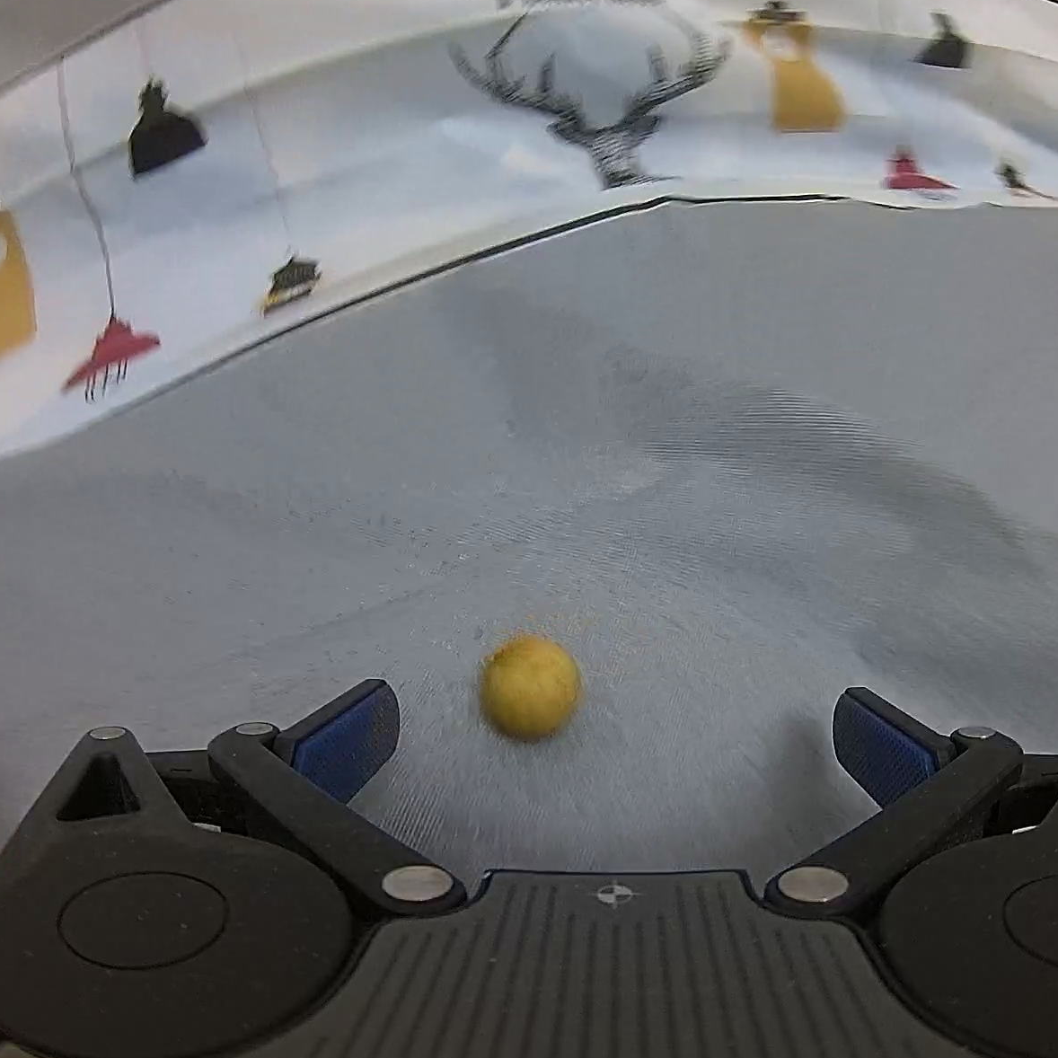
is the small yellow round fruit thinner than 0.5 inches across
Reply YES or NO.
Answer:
NO.
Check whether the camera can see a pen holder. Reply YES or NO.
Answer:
NO.
